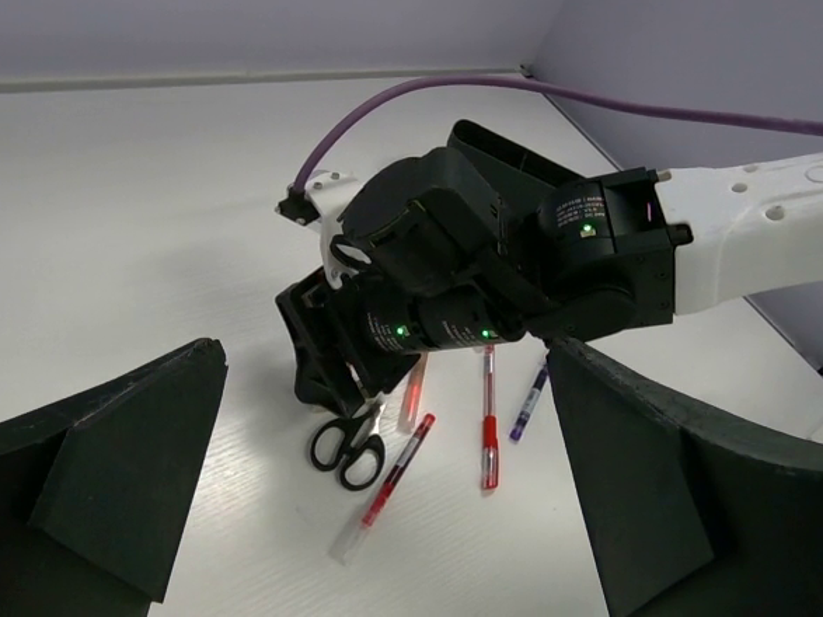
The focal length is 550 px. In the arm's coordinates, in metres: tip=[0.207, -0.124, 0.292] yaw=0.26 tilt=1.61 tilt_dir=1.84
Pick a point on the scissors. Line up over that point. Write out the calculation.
Scissors: pixel (361, 438)
Going straight down, the gripper lands at: (264, 588)
Error right in the picture: about 0.058 m
Error up in the picture: about 0.114 m
Picture right, in the arm's axes = (cos(yaw), sin(yaw)) = (cos(0.26), sin(0.26)) = (0.966, 0.257)
Picture up, in the arm's axes = (-sin(yaw), cos(yaw)) = (-0.257, 0.966)
Move = error right * picture right + error up * picture up = 0.058 * (0.966, 0.257) + 0.114 * (-0.257, 0.966) = (0.027, 0.125) m
Target = tip + move = (0.207, -0.124) + (0.027, 0.125) = (0.234, 0.001) m
Distance to move = sqrt(0.027^2 + 0.125^2) = 0.128 m
Lined up before moving (within 0.02 m)? 0.128 >= 0.02, so no
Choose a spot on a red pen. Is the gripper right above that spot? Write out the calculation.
Red pen: pixel (491, 441)
Going straight down, the gripper lands at: (264, 588)
Error right in the picture: about 0.171 m
Error up in the picture: about 0.125 m
Picture right, in the arm's axes = (cos(yaw), sin(yaw)) = (cos(0.26), sin(0.26)) = (0.966, 0.257)
Picture up, in the arm's axes = (-sin(yaw), cos(yaw)) = (-0.257, 0.966)
Move = error right * picture right + error up * picture up = 0.171 * (0.966, 0.257) + 0.125 * (-0.257, 0.966) = (0.133, 0.165) m
Target = tip + move = (0.207, -0.124) + (0.133, 0.165) = (0.340, 0.041) m
Distance to move = sqrt(0.133^2 + 0.165^2) = 0.212 m
Lined up (within 0.02 m)? 0.212 >= 0.02, so no
